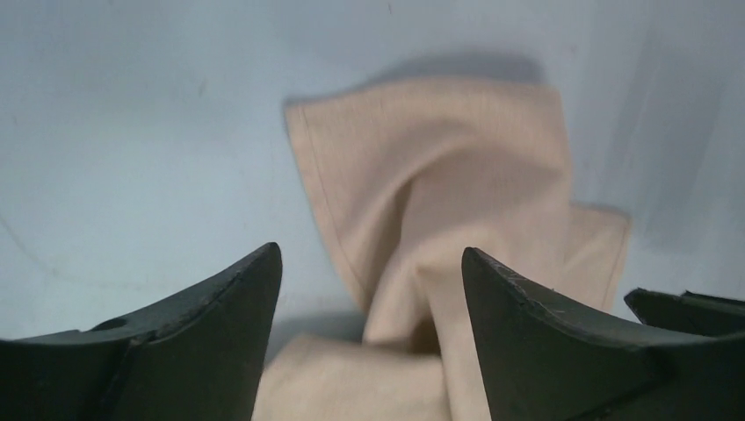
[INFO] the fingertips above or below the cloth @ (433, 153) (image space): Below.
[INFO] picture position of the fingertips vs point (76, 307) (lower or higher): Higher.
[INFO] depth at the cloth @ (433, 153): 9.6 in.
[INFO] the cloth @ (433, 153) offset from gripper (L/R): Right by 1.6 in.
